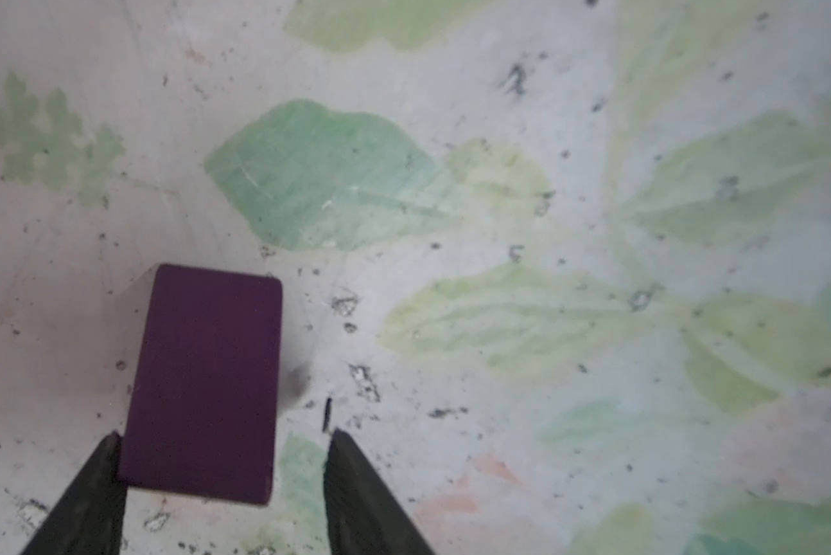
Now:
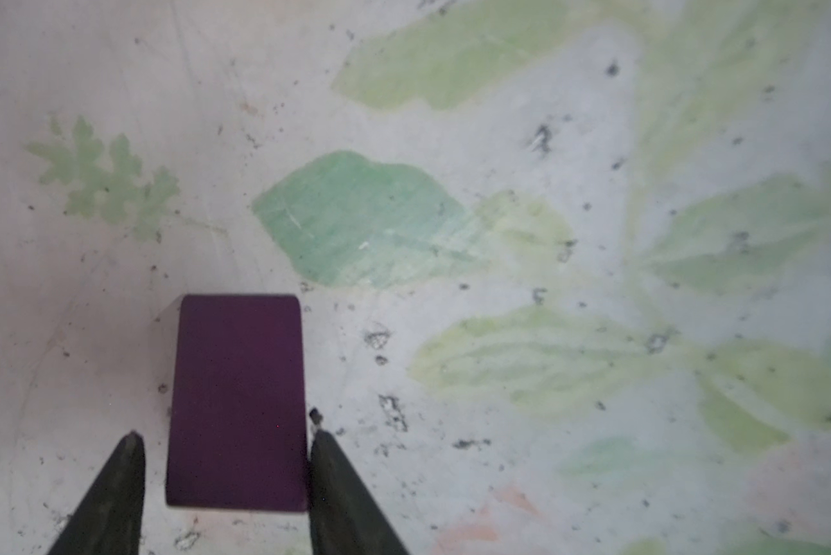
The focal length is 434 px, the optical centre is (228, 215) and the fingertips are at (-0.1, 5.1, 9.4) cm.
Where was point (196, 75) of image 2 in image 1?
[135, 19]
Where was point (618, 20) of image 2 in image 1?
out of view
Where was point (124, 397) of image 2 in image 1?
[80, 375]
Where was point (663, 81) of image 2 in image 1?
[646, 11]
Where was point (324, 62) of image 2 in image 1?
out of view
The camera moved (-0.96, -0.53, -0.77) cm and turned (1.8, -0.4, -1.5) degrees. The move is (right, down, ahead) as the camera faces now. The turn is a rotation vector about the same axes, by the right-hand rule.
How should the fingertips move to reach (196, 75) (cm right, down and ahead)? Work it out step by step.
In image 1: (135, 19)
Lens distortion: small
Corrected for the turn = (135, 19) rotated by (-1.8, 0.4, 1.5) degrees = (144, 33)
Parallax in x = 144 - 196 = -52 px
Pixels from centre = 144 - 228 = -84 px
Depth = (focal length · move right - pixels from centre · move ahead) / parallax = (434 · (-0.96) - (-84) · (-0.77)) / (-52) = (-416.64 - 64.68) / (-52) = -481.32 / (-52) = 9.3 cm
Right of the camera ≈ -0.7 cm
Down from the camera ≈ -2.8 cm
Offset = (right, down, depth) - fingertips = (-0.7, -2.8, 9.3) - (-0.1, 5.1, 9.4) = (-0.6, -7.9, -0.1) cm
Would closing now pinch that exact spot? no
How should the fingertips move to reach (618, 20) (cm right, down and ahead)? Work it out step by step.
In image 1: out of view, so can't triangulate
Estimated depth ≈ 8.6 cm
Right of the camera ≈ 7.7 cm
Down from the camera ≈ -3.6 cm
Offset = (right, down, depth) - fingertips = (7.7, -3.6, 8.6) - (-0.1, 5.1, 9.4) = (7.8, -8.7, -0.8) cm
Would closing now pinch that exact spot? no
